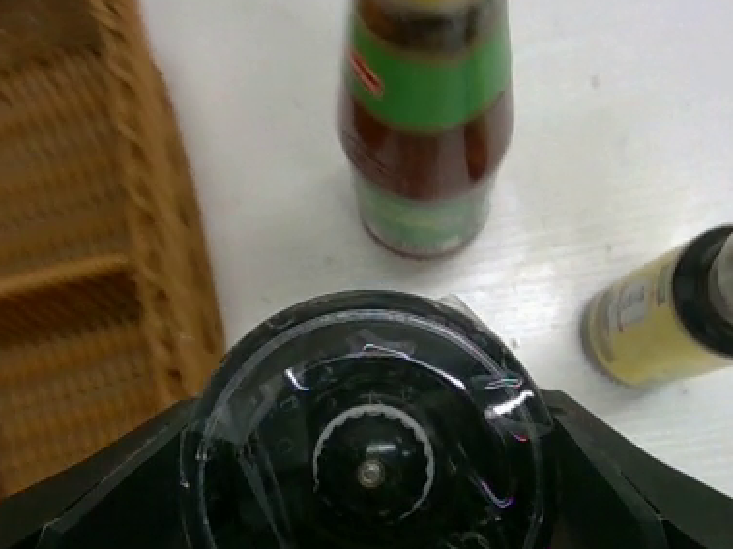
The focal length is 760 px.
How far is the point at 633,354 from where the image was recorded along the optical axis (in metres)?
0.252

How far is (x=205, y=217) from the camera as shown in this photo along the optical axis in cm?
32.3

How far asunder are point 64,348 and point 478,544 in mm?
239

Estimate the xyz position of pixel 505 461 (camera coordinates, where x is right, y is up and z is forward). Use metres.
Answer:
(0.021, -0.029, 0.115)

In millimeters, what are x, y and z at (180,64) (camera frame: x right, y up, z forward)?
(-80, 91, 337)

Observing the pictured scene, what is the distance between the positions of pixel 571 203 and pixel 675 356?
0.107m

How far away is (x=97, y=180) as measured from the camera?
12.56 inches

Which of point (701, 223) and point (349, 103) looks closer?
point (349, 103)

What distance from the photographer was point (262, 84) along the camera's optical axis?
0.333 meters

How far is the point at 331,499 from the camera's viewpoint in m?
0.114

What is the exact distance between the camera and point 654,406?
0.971ft

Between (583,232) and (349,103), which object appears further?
(583,232)

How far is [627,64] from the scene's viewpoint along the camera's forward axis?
32.5 centimetres

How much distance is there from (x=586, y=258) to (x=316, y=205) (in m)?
0.114

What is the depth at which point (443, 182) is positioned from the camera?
0.217 m

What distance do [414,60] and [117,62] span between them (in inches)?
5.85

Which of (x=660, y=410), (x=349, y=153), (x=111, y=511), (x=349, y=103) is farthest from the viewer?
(x=660, y=410)

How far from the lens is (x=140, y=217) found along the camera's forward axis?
26.1 cm

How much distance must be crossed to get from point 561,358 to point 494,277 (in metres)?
0.043

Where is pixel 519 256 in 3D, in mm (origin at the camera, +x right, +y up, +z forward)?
(63, 7, 312)

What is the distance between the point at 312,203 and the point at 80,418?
126 mm

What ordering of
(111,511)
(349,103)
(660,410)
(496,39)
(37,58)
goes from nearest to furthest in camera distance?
(111,511)
(496,39)
(349,103)
(660,410)
(37,58)

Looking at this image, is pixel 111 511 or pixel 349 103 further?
pixel 349 103
